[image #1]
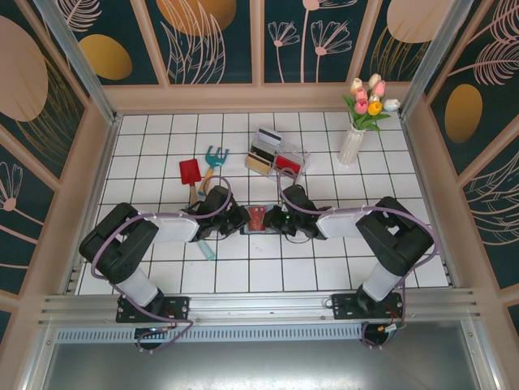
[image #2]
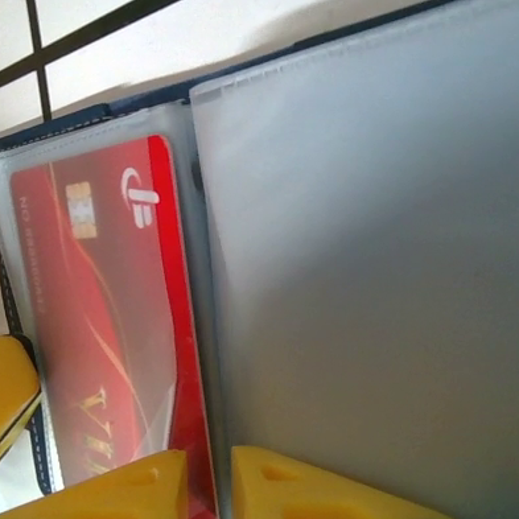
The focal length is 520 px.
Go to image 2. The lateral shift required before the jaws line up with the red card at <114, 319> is 1.8 cm to the left.
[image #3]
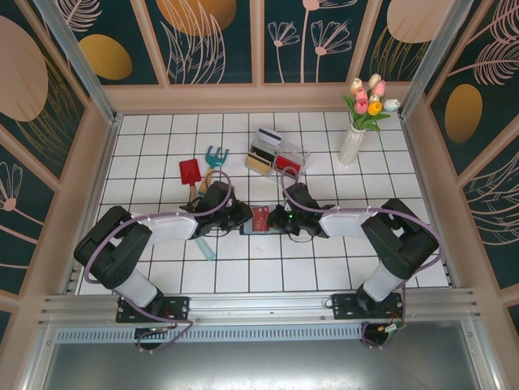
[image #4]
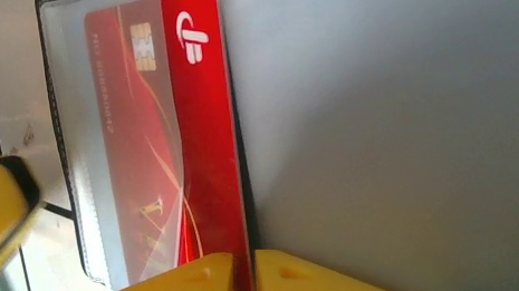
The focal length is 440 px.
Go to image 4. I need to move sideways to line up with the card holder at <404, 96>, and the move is 2.2 cm to the right.
